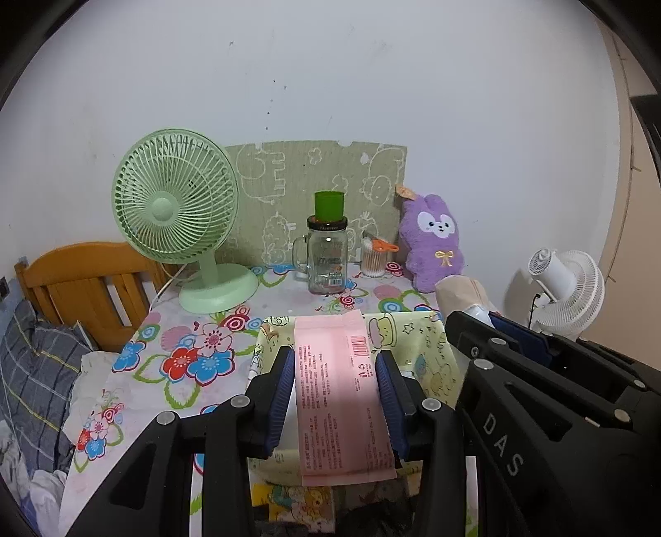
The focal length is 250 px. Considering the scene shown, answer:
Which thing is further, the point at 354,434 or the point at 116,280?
the point at 116,280

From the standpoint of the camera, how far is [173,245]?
1.039 feet

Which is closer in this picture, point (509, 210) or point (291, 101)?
point (291, 101)

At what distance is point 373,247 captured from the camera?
0.487 metres

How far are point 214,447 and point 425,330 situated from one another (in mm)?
263

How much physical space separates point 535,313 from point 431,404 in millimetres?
757

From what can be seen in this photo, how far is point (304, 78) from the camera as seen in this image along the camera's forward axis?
1.248ft

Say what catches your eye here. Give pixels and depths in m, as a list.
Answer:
- pink soft pack (341, 397): 0.103 m
- yellow cartoon-print fabric basket (429, 355): 0.264 m
- cotton-swab jar (374, 260): 0.522 m
- green desk fan (173, 207): 0.280 m

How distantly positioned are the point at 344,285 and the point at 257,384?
39.8cm

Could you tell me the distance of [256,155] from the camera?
46.1cm

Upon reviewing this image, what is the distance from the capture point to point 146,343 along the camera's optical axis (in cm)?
34.1

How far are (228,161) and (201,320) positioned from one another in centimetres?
26.8

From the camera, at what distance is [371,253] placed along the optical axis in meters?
0.513

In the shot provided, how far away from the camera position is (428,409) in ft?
0.226

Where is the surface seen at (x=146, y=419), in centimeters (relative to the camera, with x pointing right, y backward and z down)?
(-23.7, -22.5, 16.5)

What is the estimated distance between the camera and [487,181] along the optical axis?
20.71 inches

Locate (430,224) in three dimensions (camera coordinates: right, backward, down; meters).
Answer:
(0.198, -0.482, -0.131)

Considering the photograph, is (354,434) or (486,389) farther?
(354,434)
